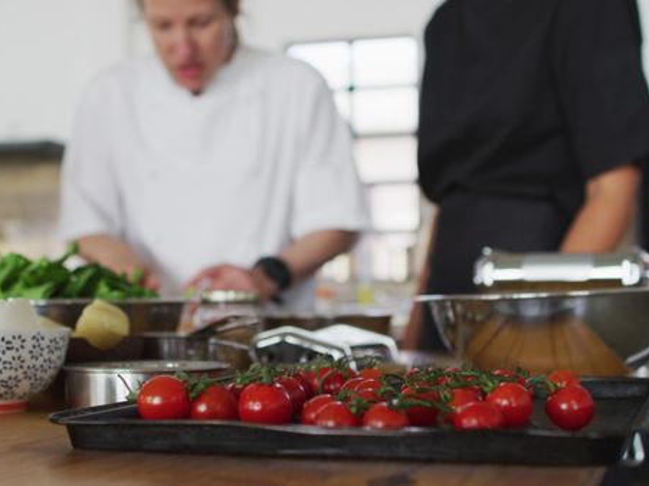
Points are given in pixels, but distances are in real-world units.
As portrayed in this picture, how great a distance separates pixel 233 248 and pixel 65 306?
1020 mm

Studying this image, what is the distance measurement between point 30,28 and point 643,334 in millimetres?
6453

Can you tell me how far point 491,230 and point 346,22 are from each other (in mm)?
4930

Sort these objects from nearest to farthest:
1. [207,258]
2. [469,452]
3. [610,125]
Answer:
[469,452], [610,125], [207,258]

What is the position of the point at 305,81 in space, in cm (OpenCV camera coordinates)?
(-4, -34, 225)

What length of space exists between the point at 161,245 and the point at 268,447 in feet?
5.33

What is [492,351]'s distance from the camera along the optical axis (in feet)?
3.89

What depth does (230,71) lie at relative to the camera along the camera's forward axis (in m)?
2.22

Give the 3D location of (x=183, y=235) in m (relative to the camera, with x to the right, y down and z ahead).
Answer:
(-0.29, -0.02, 2.21)

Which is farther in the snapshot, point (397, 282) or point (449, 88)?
point (397, 282)

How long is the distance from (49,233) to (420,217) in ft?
7.42

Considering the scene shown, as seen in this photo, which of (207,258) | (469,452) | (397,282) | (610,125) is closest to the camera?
(469,452)

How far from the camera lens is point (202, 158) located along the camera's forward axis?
224cm

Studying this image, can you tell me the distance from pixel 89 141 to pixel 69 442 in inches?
64.4

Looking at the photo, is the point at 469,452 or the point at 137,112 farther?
the point at 137,112

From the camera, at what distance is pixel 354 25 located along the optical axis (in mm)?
6552

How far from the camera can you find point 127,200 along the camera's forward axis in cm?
228

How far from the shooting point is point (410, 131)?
6707 millimetres

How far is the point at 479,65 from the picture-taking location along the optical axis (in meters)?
1.86

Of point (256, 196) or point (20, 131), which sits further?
point (20, 131)

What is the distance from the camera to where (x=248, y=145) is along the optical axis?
2236 millimetres

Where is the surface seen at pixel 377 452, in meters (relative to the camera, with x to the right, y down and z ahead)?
(0.03, 0.12, 0.61)

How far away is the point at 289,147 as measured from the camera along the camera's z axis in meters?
2.24
